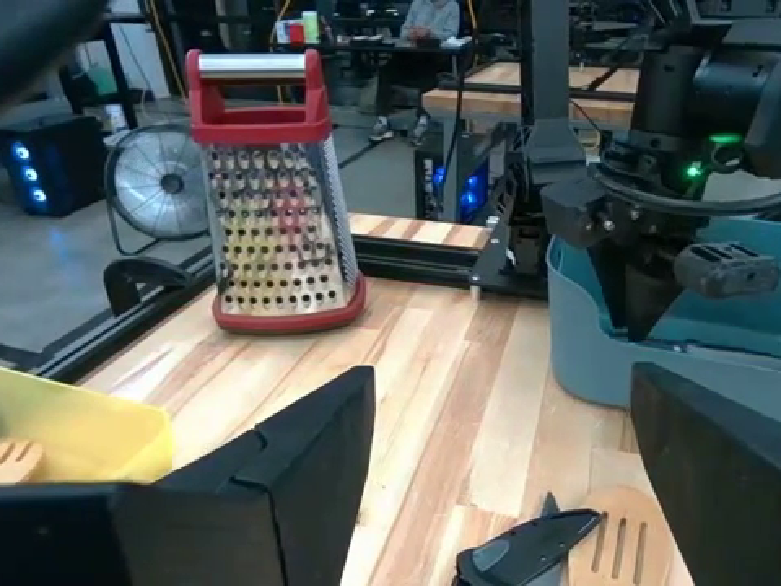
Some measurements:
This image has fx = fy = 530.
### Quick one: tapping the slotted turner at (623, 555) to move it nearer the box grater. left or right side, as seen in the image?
right

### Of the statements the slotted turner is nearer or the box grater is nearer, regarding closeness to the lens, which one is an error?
the box grater is nearer

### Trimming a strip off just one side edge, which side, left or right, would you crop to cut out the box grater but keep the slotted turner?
left

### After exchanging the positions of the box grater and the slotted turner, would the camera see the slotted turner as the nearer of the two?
no

